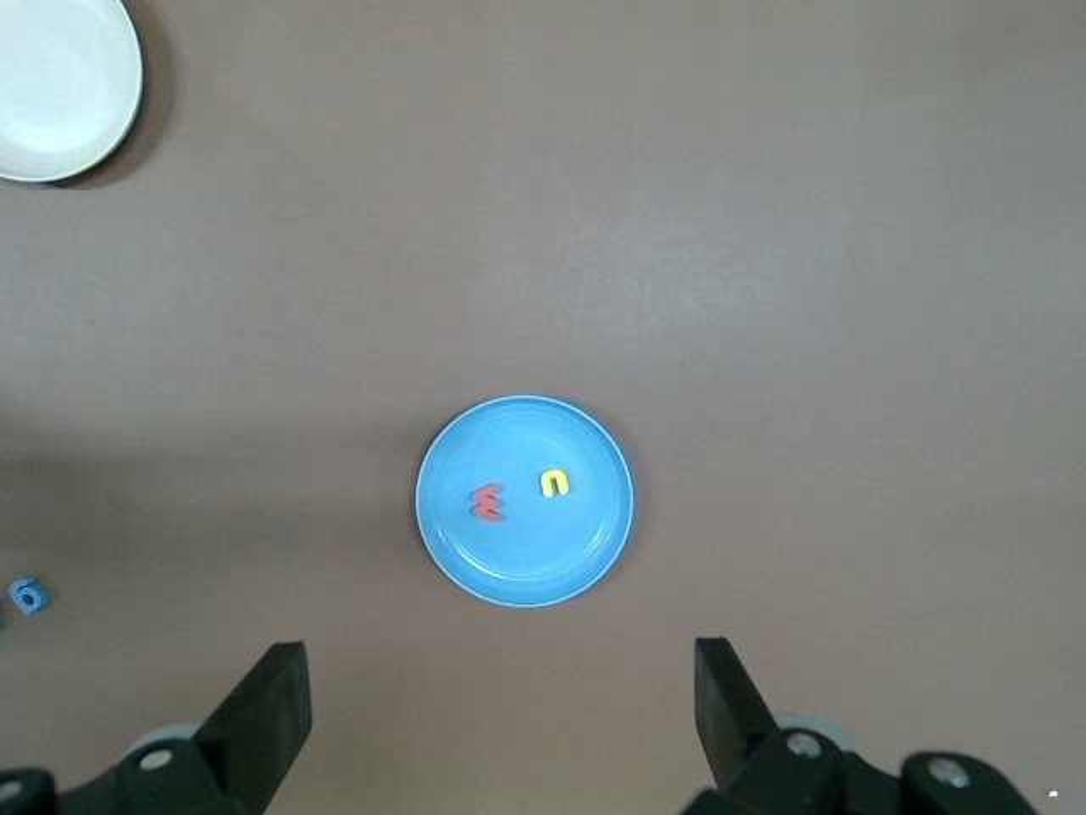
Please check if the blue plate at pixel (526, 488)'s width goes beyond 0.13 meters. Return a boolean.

True

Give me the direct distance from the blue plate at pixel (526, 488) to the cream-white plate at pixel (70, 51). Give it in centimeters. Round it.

The distance is about 56 centimeters.

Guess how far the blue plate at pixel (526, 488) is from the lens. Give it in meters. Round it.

It's about 0.61 meters away.

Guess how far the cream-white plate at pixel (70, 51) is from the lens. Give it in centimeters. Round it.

The camera is 57 centimeters from the cream-white plate at pixel (70, 51).

